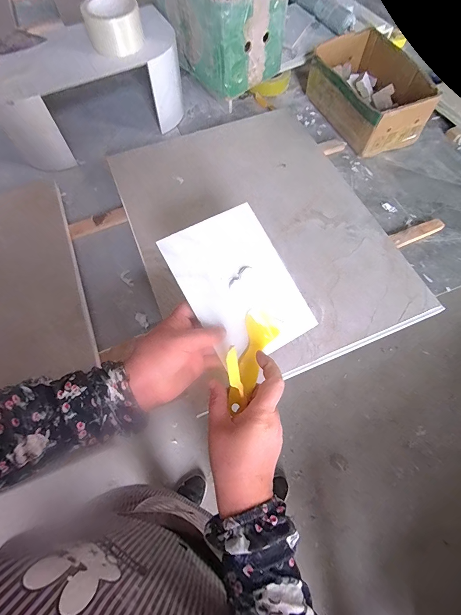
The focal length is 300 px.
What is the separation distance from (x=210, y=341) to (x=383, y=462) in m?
1.19

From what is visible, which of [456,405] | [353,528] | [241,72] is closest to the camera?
[241,72]

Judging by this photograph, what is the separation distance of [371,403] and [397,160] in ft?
3.16

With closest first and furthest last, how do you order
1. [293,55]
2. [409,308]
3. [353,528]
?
[409,308] → [293,55] → [353,528]

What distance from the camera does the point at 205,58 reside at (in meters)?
0.65

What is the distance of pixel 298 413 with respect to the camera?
1.23 meters

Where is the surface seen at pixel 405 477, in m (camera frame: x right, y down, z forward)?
(0.671, 0.651, 1.161)

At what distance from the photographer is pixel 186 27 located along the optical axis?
0.64 m

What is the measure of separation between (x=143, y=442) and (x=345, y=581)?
872mm

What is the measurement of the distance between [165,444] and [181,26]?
1309 millimetres

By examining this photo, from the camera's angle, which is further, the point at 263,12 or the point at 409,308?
the point at 263,12

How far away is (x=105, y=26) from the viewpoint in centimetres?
57.0

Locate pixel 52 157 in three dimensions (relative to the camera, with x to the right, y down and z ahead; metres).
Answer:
(-0.380, -0.320, 0.647)

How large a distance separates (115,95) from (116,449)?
3.934 ft

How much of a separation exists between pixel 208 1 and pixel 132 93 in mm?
299

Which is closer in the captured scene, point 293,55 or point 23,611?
point 23,611

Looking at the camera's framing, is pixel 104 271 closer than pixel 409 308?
No

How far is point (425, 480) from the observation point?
115.8 centimetres

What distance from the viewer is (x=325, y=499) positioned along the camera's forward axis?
1.13 m

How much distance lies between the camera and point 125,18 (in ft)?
1.84

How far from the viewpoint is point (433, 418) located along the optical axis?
4.064ft

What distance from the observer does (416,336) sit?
1304mm

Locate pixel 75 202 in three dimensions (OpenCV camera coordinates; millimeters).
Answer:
(-324, -220, 631)
